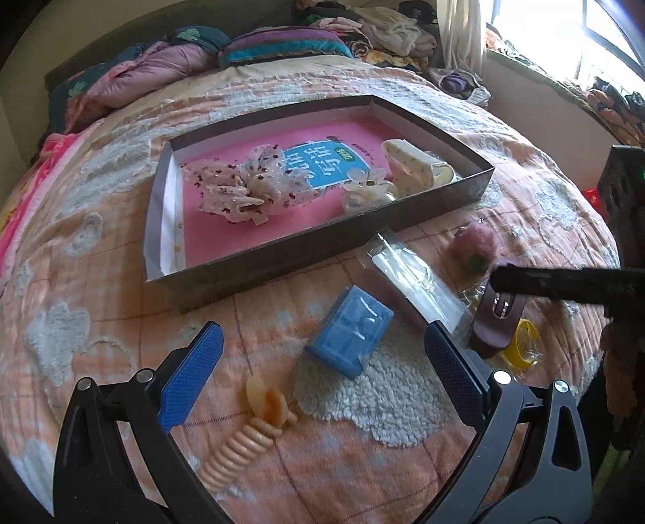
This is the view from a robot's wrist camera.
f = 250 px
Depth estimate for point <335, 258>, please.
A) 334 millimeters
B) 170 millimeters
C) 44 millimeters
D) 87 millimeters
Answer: B
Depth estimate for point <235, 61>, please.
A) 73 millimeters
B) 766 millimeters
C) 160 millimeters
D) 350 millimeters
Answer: B
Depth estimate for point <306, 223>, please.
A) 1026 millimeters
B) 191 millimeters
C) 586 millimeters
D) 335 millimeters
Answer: B
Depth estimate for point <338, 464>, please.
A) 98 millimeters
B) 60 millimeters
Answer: A
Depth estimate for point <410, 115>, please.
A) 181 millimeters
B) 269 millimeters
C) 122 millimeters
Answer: B
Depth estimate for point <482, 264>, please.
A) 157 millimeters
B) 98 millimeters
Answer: A
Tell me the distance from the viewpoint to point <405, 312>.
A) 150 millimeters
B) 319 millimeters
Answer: A
